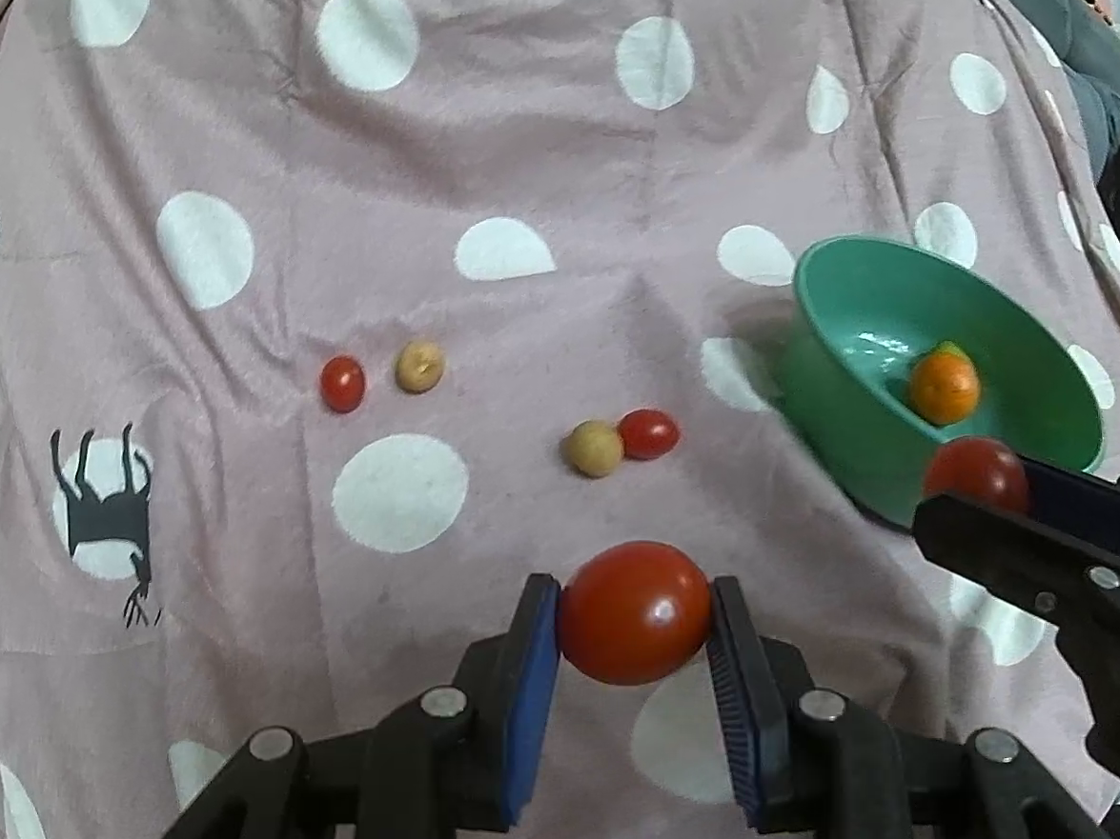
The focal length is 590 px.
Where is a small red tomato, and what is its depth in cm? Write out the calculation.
Position in the image: (651, 431)
Opposite edges: (622, 439), (677, 426)
Apparent size = sqrt((677 - 622)^2 + (439 - 426)^2) = 57 px
Actual size ≈ 2.8 cm
Depth = focal length * actual size / apparent size = 590 * 2.8 / 57 = 29.0 cm
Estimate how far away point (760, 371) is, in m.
0.32
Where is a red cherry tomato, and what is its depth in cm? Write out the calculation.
Position in the image: (636, 612)
Opposite edges: (559, 613), (709, 613)
Apparent size = 709 - 559 = 150 px
Actual size ≈ 2.9 cm
Depth = focal length * actual size / apparent size = 590 * 2.9 / 150 = 11.4 cm
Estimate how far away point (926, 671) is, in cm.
19.0
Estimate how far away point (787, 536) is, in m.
0.25
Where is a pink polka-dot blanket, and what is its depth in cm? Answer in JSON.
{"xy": [545, 118], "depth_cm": 33.9}
